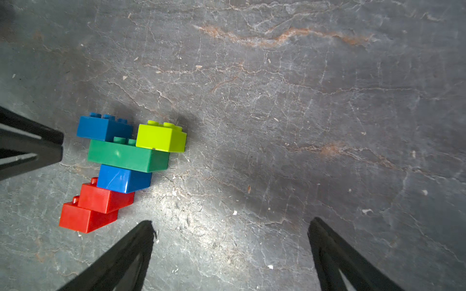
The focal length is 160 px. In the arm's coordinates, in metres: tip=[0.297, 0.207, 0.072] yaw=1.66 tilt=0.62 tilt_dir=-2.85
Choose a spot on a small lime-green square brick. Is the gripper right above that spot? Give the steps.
Small lime-green square brick: pixel (164, 137)
Spot straight below the gripper: (239, 208)
Error right in the image ~ -0.063 m
Error up in the image ~ 0.059 m
Image right, in the arm's axes = (cos(yaw), sin(yaw)) = (cos(1.66), sin(1.66)) = (-0.089, 0.996)
Image up, in the arm's axes = (-sin(yaw), cos(yaw)) = (-0.996, -0.089)
Move = error right * image right + error up * image up = -0.063 * (-0.089, 0.996) + 0.059 * (-0.996, -0.089) = (-0.053, -0.068) m
New position = tip + move = (0.297, 0.207) + (-0.053, -0.068) = (0.244, 0.139) m
Length of the move = sqrt((-0.053)**2 + (-0.068)**2) = 0.086 m
Lined up (within 0.02 m)? 0.086 >= 0.02, so no
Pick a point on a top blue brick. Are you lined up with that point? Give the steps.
Top blue brick: pixel (99, 128)
Spot straight below the gripper: (239, 208)
Error right in the image ~ -0.127 m
Error up in the image ~ 0.068 m
Image right, in the arm's axes = (cos(yaw), sin(yaw)) = (cos(1.66), sin(1.66)) = (-0.089, 0.996)
Image up, in the arm's axes = (-sin(yaw), cos(yaw)) = (-0.996, -0.089)
Move = error right * image right + error up * image up = -0.127 * (-0.089, 0.996) + 0.068 * (-0.996, -0.089) = (-0.056, -0.133) m
New position = tip + move = (0.297, 0.207) + (-0.056, -0.133) = (0.241, 0.074) m
Length of the move = sqrt((-0.056)**2 + (-0.133)**2) = 0.144 m
Lined up (within 0.02 m)? 0.144 >= 0.02, so no
